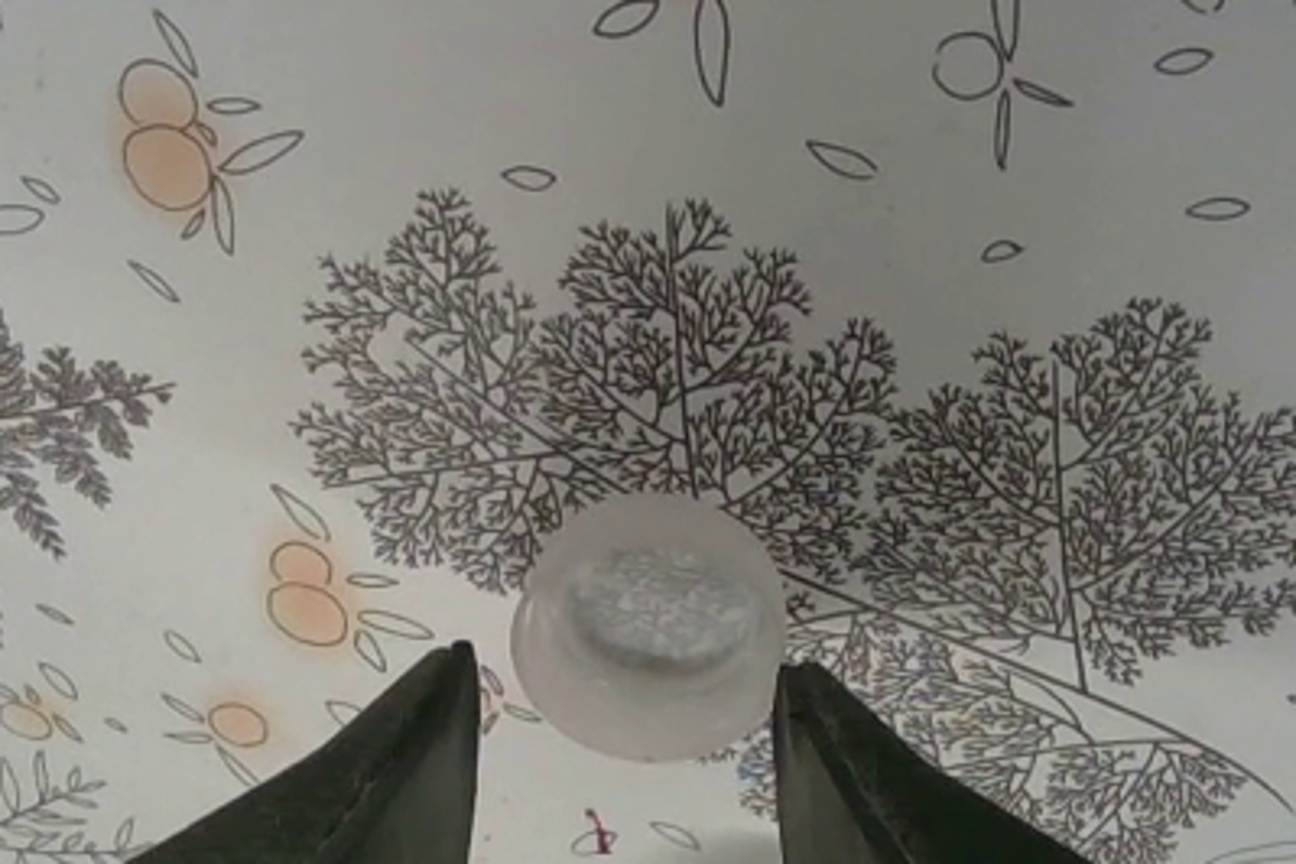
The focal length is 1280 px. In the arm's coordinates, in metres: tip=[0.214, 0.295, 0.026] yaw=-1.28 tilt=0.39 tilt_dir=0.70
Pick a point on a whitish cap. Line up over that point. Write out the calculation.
Whitish cap: at (641, 622)
Where the gripper would land: (647, 613)
Error right in the picture ≈ 0.000 m
Error up in the picture ≈ -0.001 m
Picture right, in the arm's axes = (cos(yaw), sin(yaw)) = (cos(-1.28), sin(-1.28)) = (0.287, -0.958)
Picture up, in the arm's axes = (-sin(yaw), cos(yaw)) = (0.958, 0.287)
Move = error right × picture right + error up × picture up = 0.000 × (0.287, -0.958) + (-0.001) × (0.958, 0.287) = (-0.001, 0.000) m
Target = tip + move = (0.214, 0.295) + (-0.001, 0.000) = (0.213, 0.295) m
Distance to move = √((-0.001)² + 0.000²) = 0.001 m
Lined up before moving (within 0.02 m)? 0.001 < 0.02, so yes
